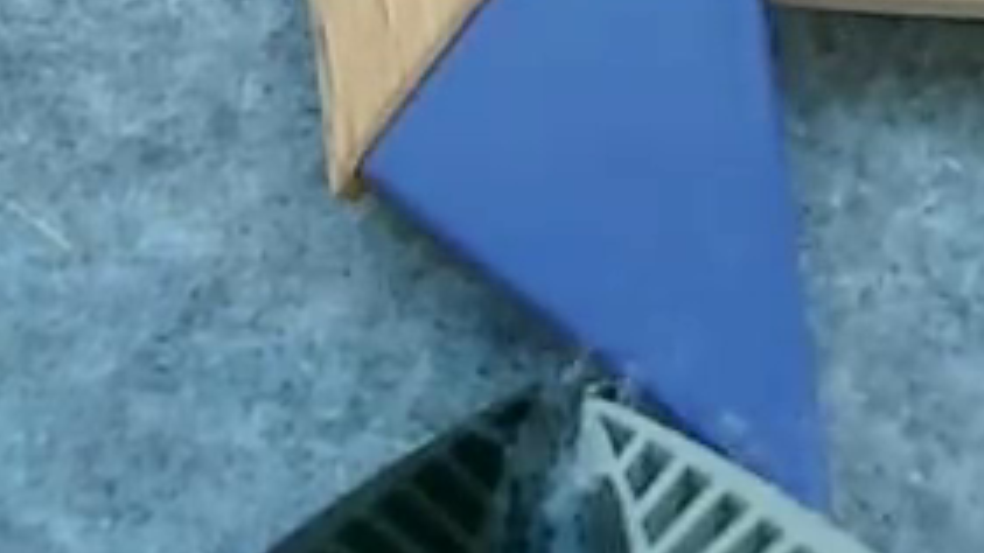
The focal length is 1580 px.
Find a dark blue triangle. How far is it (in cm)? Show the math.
Pixel: (593, 141)
Edges: (365, 166), (774, 109)
Size in pixels = √((774 - 365)² + (166 - 109)²) = 413 px
Physical size ≈ 3.3 cm
Depth = focal length · physical size / size in pixels = 1580 · 3.3 / 413 = 12.6 cm
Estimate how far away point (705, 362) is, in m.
0.124
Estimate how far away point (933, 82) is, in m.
0.134
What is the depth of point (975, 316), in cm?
13.2
